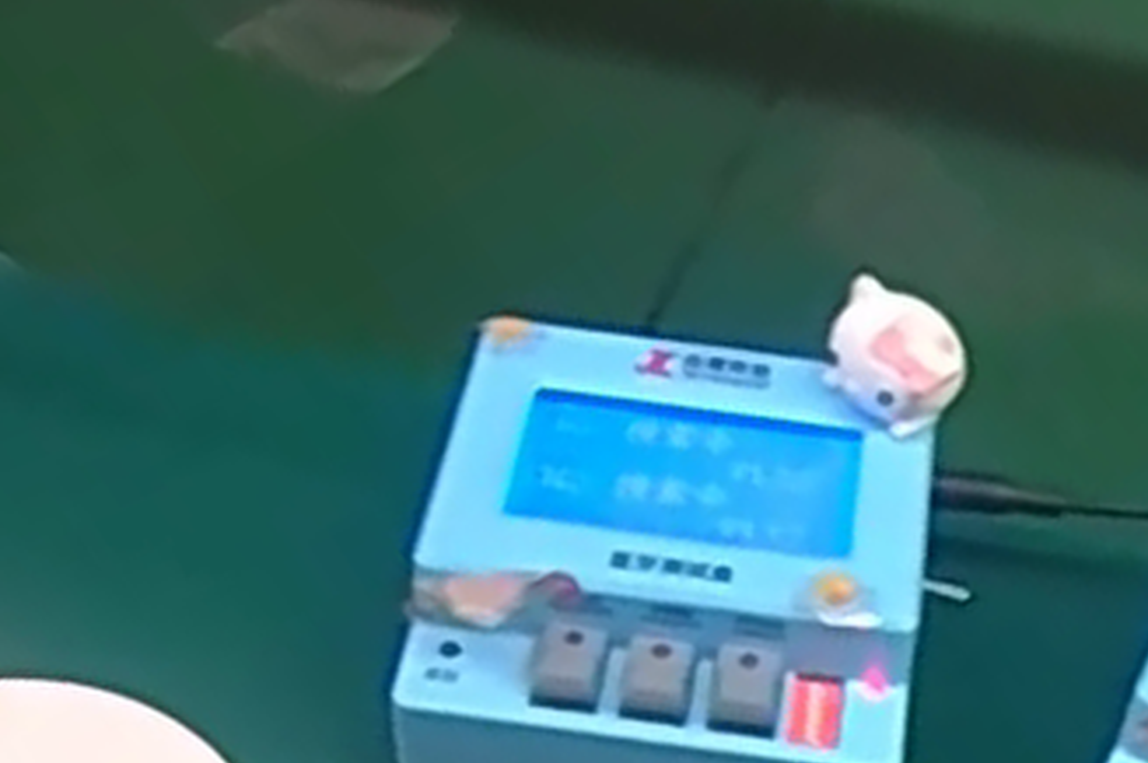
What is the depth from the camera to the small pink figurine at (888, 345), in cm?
42.1
